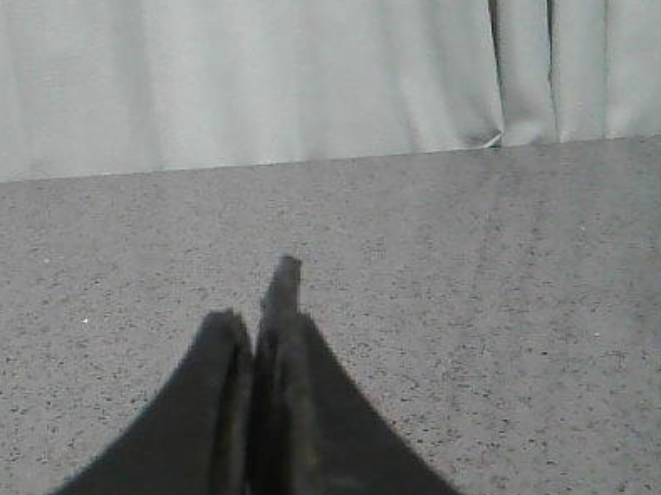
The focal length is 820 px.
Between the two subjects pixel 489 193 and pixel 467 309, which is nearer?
pixel 467 309

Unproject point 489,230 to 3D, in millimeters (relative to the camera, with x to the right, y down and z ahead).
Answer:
(125, -14, 663)

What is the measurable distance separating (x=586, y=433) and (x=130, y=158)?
509 mm

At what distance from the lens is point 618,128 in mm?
862

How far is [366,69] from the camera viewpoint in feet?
2.590

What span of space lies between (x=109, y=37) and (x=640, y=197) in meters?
0.486

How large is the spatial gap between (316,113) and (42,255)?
30.4 cm

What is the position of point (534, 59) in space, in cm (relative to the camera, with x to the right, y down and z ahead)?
(19.7, -18.2, 80.6)

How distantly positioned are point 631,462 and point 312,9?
19.21 inches

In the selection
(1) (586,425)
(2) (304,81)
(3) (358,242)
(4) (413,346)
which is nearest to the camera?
(1) (586,425)

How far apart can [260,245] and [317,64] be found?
0.224m

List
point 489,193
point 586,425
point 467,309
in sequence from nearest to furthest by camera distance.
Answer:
1. point 586,425
2. point 467,309
3. point 489,193

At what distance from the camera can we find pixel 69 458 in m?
0.421

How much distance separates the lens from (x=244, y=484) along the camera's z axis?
96 millimetres

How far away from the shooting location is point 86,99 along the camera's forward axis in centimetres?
75.1

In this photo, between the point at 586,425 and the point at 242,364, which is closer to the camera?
the point at 242,364

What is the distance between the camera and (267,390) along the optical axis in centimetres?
10.8

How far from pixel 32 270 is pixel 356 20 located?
0.374m

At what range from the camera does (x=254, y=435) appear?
0.113 metres

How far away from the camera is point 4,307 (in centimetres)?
55.9

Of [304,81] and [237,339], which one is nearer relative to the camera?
[237,339]

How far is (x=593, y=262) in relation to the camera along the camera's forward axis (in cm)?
61.1

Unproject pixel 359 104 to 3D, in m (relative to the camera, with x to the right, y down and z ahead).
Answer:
(0.029, -0.140, 0.805)
